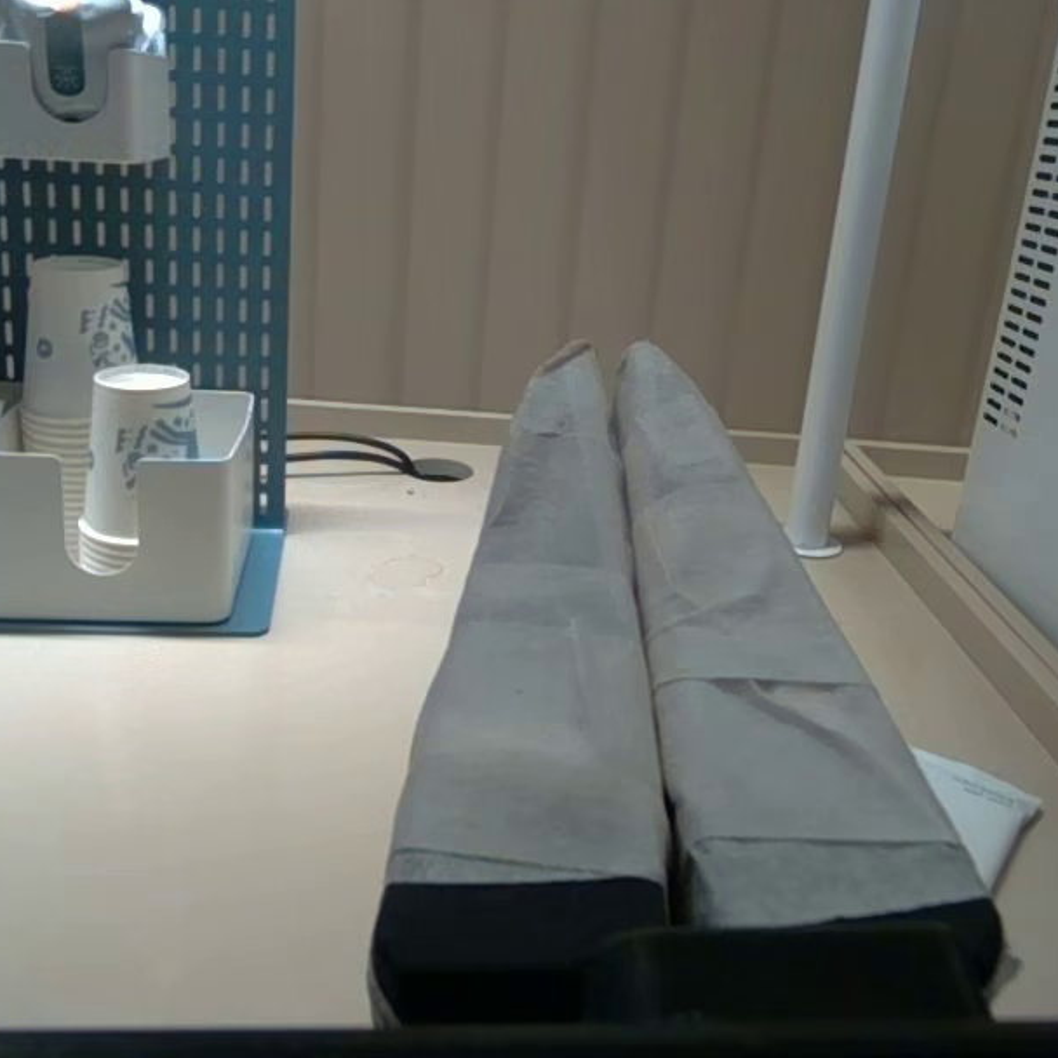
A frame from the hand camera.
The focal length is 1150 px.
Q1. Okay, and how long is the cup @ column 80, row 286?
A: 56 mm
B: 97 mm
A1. B

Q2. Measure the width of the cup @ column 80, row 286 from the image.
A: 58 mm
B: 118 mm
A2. A

